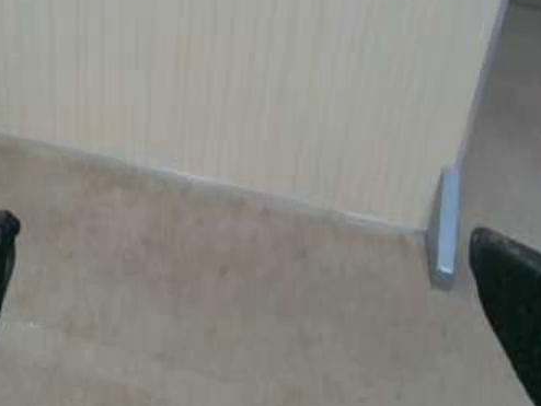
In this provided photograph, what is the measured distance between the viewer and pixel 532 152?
1489mm

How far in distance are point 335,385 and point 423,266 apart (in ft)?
1.078

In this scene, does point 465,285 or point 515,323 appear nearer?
point 515,323

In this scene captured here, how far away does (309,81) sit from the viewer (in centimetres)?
97.4

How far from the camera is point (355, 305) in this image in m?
0.853

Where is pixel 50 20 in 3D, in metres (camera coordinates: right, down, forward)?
(-0.400, -0.250, 0.956)

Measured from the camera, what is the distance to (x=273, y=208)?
102.5 cm

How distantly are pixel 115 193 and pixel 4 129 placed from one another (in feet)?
0.908

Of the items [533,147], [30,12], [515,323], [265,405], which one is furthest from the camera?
[533,147]

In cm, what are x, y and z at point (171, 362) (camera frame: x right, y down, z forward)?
(-13.0, 15.7, 68.5)

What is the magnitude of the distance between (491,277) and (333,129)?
0.887 m

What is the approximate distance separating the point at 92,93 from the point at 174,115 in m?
0.160

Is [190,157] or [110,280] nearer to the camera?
[110,280]

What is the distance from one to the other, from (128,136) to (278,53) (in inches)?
12.15

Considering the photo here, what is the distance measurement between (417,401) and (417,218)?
37.4 cm

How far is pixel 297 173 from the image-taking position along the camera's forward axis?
1.030m

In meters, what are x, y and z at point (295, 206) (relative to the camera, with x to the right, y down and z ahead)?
(0.044, 0.007, 1.049)

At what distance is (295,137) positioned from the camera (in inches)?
39.68

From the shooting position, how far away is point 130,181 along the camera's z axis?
100.1cm

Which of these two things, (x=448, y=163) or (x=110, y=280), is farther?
(x=448, y=163)

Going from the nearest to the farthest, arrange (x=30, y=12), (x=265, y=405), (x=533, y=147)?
(x=265, y=405) → (x=30, y=12) → (x=533, y=147)

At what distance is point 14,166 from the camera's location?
959 millimetres

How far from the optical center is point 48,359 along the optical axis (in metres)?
0.644
